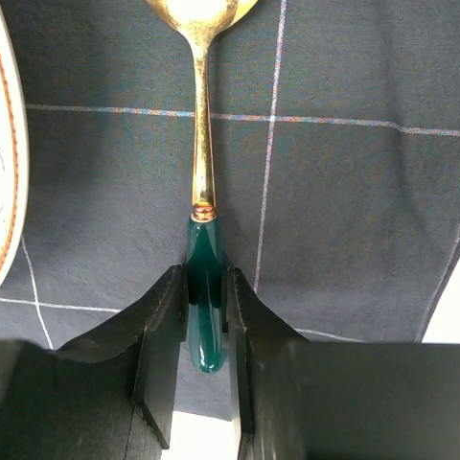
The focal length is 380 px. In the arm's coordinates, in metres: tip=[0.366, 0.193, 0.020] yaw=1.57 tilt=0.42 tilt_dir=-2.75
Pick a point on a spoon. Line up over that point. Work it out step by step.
Spoon: at (199, 19)
Spot straight below the gripper: (205, 275)
Offset right in the picture ≈ 0.001 m
Offset up in the picture ≈ 0.089 m
Picture right, in the arm's axes = (cos(yaw), sin(yaw)) = (cos(1.57), sin(1.57)) = (0.001, 1.000)
Picture up, in the arm's axes = (-sin(yaw), cos(yaw)) = (-1.000, 0.001)
Move = offset right × picture right + offset up × picture up = 0.001 × (0.001, 1.000) + 0.089 × (-1.000, 0.001) = (-0.089, 0.001) m
Target = tip + move = (0.366, 0.193) + (-0.089, 0.001) = (0.277, 0.194) m
Distance to move = √((-0.089)² + 0.001²) = 0.089 m
Lined up before moving (within 0.02 m)? 0.089 ≥ 0.02, so no
